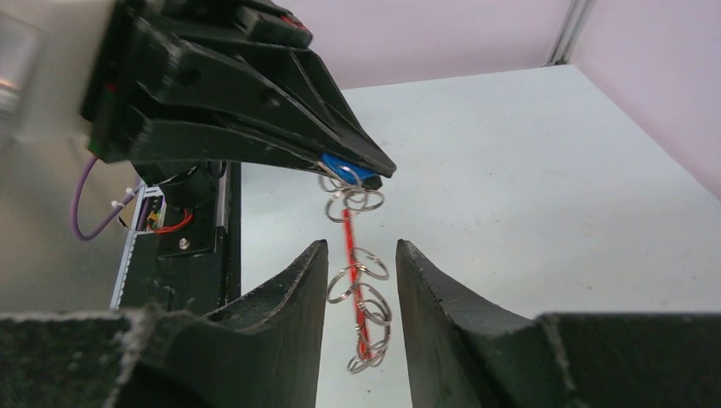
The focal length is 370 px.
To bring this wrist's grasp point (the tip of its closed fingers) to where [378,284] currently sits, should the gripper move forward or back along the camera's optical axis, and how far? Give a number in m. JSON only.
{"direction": "forward", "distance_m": 0.306}

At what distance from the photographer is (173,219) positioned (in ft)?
1.658

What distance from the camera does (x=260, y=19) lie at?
0.151 metres

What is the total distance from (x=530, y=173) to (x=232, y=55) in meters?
0.534

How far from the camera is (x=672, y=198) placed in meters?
0.542

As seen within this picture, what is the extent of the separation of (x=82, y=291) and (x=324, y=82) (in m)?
0.447

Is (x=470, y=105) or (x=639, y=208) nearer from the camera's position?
(x=639, y=208)

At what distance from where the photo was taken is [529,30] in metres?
0.771

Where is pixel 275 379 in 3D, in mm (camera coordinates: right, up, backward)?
(-15, -29, -60)

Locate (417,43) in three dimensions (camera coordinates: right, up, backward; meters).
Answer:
(0.110, 0.333, -0.749)

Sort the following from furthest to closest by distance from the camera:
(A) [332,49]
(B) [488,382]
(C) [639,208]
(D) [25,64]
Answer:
(A) [332,49], (C) [639,208], (D) [25,64], (B) [488,382]

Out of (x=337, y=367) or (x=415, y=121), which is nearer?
(x=337, y=367)

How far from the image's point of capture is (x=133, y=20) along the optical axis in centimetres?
11.4

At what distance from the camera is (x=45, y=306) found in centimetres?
43.6

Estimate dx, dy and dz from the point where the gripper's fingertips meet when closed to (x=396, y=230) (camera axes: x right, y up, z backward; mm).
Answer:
(46, -18, -356)

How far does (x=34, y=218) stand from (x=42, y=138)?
0.538m

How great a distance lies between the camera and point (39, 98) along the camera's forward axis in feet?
0.380

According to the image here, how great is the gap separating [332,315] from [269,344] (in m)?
0.392

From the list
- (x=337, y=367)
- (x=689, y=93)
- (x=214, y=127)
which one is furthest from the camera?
(x=689, y=93)

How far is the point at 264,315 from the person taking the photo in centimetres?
7.3

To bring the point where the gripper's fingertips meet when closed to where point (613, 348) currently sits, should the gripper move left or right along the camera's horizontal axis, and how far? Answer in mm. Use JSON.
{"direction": "right", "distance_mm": 23}

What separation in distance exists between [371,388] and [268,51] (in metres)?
0.342

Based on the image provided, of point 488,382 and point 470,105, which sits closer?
point 488,382

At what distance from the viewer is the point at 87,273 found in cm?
46.2

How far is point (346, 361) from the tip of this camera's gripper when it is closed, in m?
0.282

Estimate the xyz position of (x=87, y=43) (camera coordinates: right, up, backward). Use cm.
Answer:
(-8.8, 5.1, -11.5)

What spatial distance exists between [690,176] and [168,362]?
2.493ft
